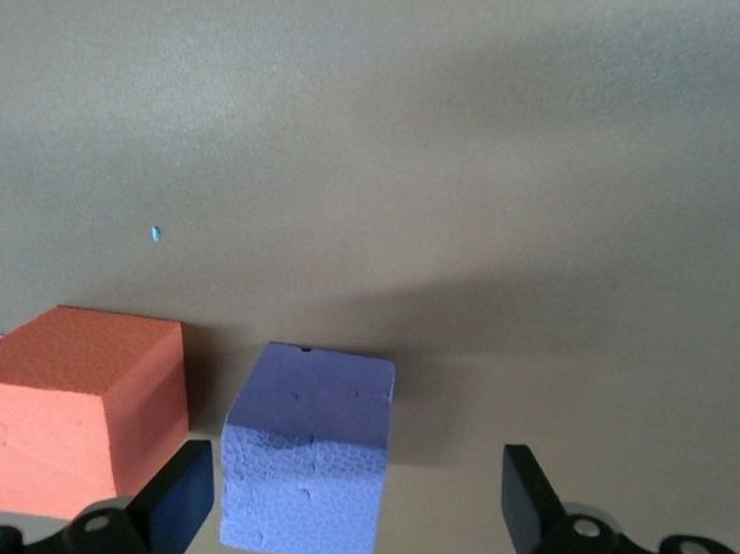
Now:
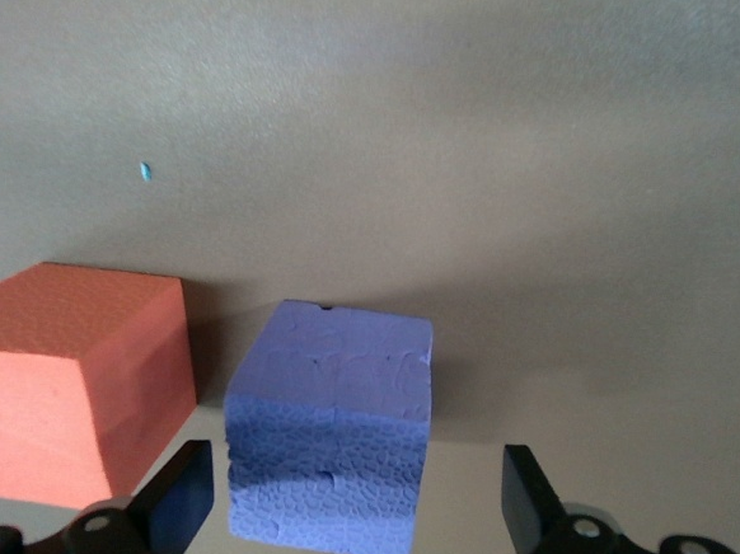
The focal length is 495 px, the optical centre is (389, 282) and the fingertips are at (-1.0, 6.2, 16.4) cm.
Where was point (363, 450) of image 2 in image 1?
[334, 471]
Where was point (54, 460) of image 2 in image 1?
[72, 480]
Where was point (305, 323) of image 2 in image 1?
[288, 364]
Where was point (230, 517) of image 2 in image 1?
[222, 528]
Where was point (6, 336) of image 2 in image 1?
[39, 374]
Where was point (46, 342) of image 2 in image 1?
[73, 380]
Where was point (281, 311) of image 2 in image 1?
[267, 353]
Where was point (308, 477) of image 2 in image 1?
[289, 493]
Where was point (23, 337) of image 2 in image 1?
[53, 376]
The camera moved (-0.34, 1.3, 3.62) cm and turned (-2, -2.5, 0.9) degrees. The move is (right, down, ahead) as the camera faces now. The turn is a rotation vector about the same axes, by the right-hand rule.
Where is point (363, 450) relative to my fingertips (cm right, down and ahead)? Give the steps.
In image 1: (334, 471)
Lens distortion: small
With the camera's turn undone = (334, 471) rotated by (2, 2.5, -0.9) degrees = (359, 451)
Parallax in x = 359 - 363 = -4 px, too small to triangulate
Depth by eye: about 14.1 cm
Right of the camera = (x - centre x) * depth / focal length = (363 - 389) * 14.1 / 495 = -0.7 cm
Down from the camera = (y - centre y) * depth / focal length = (450 - 282) * 14.1 / 495 = 4.8 cm
Offset = (right, down, depth) - fingertips = (-0.7, 4.8, 14.1) - (-1.0, 6.2, 16.4) = (0.3, -1.4, -2.3) cm
Is that point where the fingertips would close? maybe
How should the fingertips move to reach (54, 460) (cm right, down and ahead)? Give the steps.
In image 1: (72, 480)
Lens distortion: small
With the camera's turn undone = (72, 480) rotated by (2, 2.5, -0.9) degrees = (108, 460)
Parallax in x = 108 - 54 = 54 px
Pixels from centre = 108 - 389 = -281 px
Depth = (focal length * move right - pixels from centre * move ahead) / parallax = (495 * (-0.34) - (-281) * 3.62) / 54 = (-168.3 - (-1017.22)) / 54 = 848.92 / 54 = 15.7 cm
Right of the camera: about -10.7 cm
Down from the camera: about 5.8 cm
Offset = (right, down, depth) - fingertips = (-10.7, 5.8, 15.7) - (-1.0, 6.2, 16.4) = (-9.7, -0.4, -0.7) cm
Is that point where the fingertips would close? no
